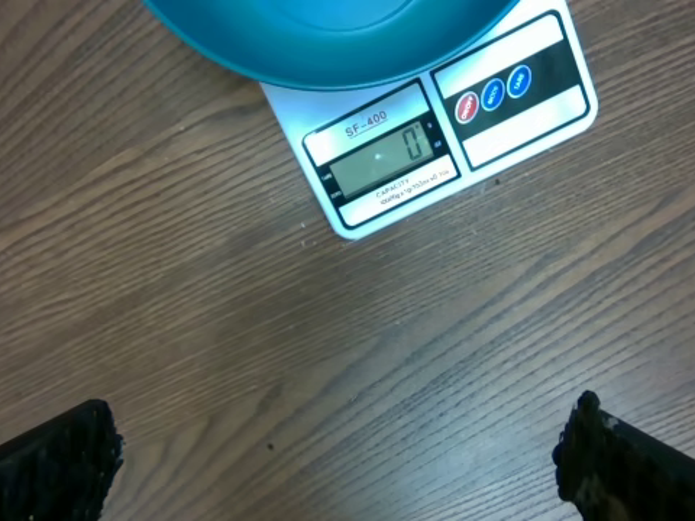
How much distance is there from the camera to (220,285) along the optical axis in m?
0.282

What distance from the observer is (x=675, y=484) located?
66mm

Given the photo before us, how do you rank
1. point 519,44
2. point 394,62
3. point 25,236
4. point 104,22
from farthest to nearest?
1. point 25,236
2. point 104,22
3. point 519,44
4. point 394,62

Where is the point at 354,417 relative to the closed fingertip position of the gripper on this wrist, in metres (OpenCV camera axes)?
(0.005, 0.064, 0.198)

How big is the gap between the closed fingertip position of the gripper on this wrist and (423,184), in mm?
178

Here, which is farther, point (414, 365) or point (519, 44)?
point (414, 365)

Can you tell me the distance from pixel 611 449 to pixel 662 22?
0.260 m

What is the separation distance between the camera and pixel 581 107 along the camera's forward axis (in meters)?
0.241

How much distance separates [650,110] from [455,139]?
0.112m

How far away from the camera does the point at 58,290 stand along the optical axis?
28.6 cm

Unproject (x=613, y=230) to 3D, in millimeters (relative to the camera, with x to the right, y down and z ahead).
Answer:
(152, -17, 267)

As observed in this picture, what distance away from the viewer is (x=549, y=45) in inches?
9.18

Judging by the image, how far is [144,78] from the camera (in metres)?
0.264

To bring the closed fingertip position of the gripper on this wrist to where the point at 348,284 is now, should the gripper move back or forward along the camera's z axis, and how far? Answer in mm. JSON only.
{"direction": "forward", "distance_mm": 183}

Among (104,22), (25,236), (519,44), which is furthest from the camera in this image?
(25,236)

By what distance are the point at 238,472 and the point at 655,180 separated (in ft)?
1.005

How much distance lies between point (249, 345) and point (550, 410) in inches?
7.43

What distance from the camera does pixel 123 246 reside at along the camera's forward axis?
11.03 inches

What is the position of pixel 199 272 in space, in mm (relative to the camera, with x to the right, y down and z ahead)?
(-89, 7, 281)

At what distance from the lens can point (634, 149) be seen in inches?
10.19

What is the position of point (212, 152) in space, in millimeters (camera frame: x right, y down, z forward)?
(-78, -62, 269)

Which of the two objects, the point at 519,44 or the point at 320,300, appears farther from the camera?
the point at 320,300

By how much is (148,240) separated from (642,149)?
0.287 meters

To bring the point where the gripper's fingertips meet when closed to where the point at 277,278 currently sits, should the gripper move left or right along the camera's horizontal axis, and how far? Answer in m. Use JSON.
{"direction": "left", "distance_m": 0.041}

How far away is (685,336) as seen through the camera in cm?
27.6

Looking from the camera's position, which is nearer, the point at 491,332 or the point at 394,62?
the point at 394,62

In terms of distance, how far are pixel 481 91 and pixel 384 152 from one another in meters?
0.058
